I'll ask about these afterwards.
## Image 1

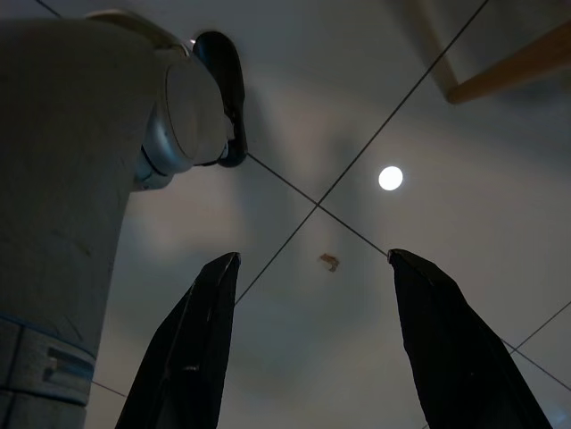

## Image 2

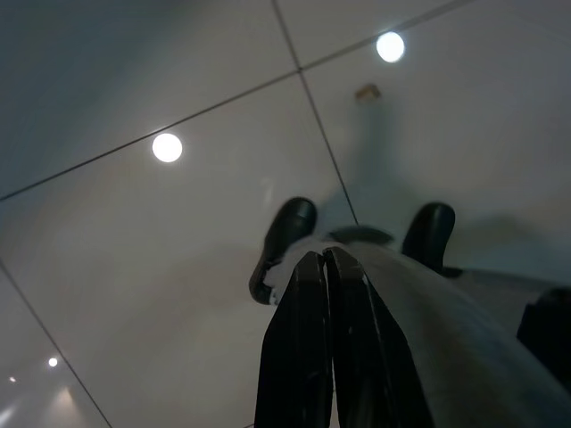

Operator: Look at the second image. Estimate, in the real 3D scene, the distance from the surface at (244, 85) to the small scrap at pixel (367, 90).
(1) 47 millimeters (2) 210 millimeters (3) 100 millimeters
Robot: (2) 210 millimeters
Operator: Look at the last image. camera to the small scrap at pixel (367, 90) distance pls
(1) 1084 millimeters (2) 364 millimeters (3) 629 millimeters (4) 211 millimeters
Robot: (3) 629 millimeters
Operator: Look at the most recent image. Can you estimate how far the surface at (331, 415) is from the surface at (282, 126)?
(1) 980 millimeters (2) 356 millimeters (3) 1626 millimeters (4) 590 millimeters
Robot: (4) 590 millimeters
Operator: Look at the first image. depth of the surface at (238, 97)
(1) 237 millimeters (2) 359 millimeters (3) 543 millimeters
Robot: (3) 543 millimeters
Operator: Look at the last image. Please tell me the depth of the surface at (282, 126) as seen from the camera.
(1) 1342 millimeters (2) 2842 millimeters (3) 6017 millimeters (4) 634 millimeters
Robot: (4) 634 millimeters
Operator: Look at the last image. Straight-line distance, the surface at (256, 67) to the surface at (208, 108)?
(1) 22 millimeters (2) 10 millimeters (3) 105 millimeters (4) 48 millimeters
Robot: (3) 105 millimeters
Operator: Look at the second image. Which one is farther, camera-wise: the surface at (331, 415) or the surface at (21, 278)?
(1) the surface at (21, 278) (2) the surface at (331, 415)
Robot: (1) the surface at (21, 278)
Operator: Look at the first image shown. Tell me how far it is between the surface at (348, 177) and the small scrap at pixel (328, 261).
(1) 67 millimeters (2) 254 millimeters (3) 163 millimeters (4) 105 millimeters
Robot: (3) 163 millimeters
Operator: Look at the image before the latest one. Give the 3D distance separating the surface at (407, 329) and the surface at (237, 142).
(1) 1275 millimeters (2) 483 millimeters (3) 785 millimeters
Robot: (2) 483 millimeters
